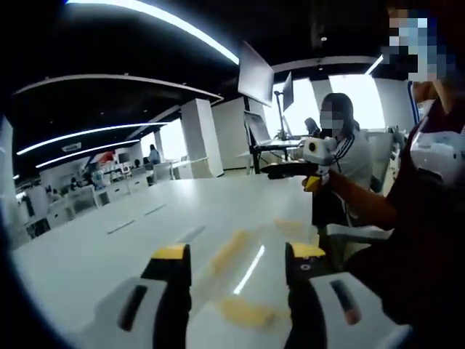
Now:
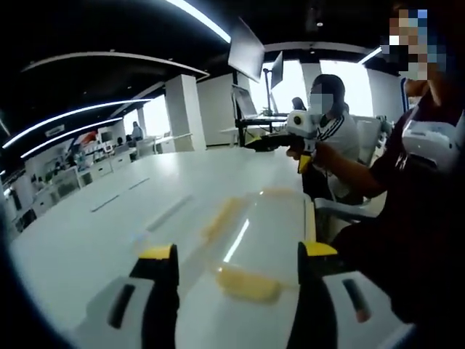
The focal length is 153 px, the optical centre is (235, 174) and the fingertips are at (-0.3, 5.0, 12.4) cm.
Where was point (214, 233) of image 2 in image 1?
[222, 265]
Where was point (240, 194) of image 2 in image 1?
[253, 226]
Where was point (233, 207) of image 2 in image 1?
[244, 240]
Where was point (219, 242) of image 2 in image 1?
[227, 274]
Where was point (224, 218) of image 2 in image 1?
[234, 251]
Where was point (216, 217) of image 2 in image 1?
[226, 249]
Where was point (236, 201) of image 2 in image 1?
[248, 234]
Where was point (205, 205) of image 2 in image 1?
[218, 236]
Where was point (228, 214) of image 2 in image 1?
[239, 247]
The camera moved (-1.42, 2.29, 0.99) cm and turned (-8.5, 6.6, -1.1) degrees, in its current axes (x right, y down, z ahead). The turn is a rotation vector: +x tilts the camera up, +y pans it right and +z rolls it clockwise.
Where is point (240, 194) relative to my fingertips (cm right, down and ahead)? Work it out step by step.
Match in image 1: (253, 226)
Lens distortion: small
Without the rotation = (253, 226) rotated by (8.5, -6.6, 1.1) degrees = (234, 202)
Shift in y = 202 − 194 = 8 px, too small to triangulate
Estimated depth ≈ 34.2 cm
Right of the camera ≈ 1.2 cm
Down from the camera ≈ 4.6 cm
From the fingertips = (right, down, depth) − fingertips = (1.2, 4.6, 34.2) − (-0.3, 5.0, 12.4) = (1.5, -0.4, 21.8) cm
Would closing now pinch that exact spot? no
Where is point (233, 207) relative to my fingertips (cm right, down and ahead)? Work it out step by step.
Match in image 1: (244, 240)
Lens distortion: small
Without the rotation = (244, 240) rotated by (8.5, -6.6, 1.1) degrees = (225, 215)
Shift in x = 225 − 233 = -8 px, too small to triangulate
Estimated depth ≈ 28.3 cm
Right of the camera ≈ -0.4 cm
Down from the camera ≈ 6.3 cm
From the fingertips = (right, down, depth) − fingertips = (-0.4, 6.3, 28.3) − (-0.3, 5.0, 12.4) = (-0.1, 1.3, 15.9) cm
Would closing now pinch that exact spot? no
